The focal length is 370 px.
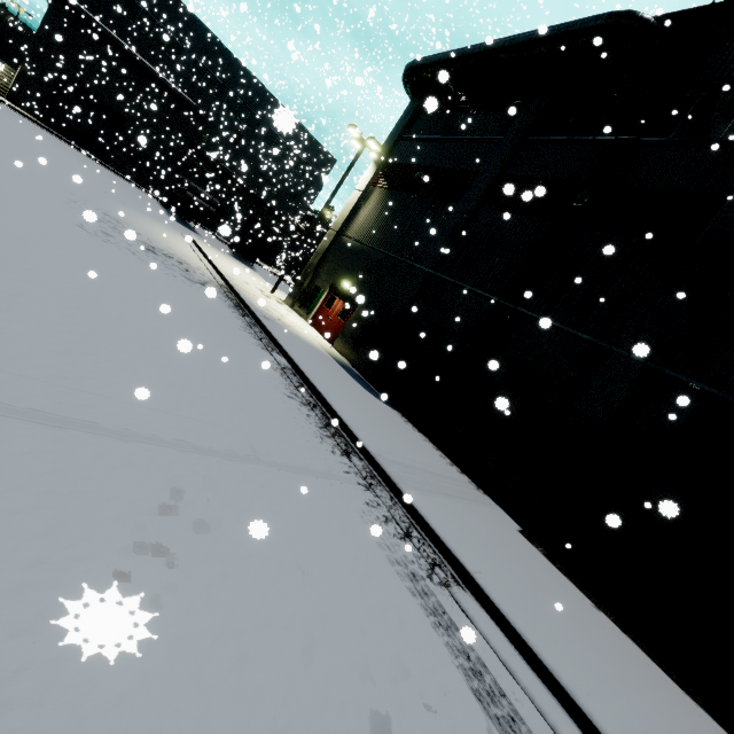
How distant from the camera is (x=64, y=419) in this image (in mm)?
3527

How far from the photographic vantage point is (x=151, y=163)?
3503cm

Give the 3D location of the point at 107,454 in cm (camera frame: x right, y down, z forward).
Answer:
(-245, 83, 346)

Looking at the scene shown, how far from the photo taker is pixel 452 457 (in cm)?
1116

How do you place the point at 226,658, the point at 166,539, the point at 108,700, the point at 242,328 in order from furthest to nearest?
the point at 242,328, the point at 166,539, the point at 226,658, the point at 108,700

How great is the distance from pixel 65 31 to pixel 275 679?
44796 mm

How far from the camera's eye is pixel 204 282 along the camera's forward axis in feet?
44.8

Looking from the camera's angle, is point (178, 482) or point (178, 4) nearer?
point (178, 482)

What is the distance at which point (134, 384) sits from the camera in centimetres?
479

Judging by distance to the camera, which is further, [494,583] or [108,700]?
[494,583]

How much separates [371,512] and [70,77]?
43.2m

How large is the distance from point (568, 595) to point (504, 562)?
65.5 inches

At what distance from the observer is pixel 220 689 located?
231 centimetres

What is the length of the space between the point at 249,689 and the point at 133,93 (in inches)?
1741

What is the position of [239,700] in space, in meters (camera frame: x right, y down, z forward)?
(-0.81, 2.12, 2.33)

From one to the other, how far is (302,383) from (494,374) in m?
5.86

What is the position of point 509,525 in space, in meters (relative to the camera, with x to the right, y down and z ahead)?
(3.32, 3.70, 8.54)

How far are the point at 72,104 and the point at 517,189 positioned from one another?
1509 inches

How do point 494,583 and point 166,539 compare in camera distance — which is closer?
point 166,539

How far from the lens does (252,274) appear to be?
2447 centimetres

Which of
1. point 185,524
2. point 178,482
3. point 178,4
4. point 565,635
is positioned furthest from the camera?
point 178,4

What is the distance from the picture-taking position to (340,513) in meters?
5.05

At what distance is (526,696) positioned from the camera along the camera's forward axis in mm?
4016
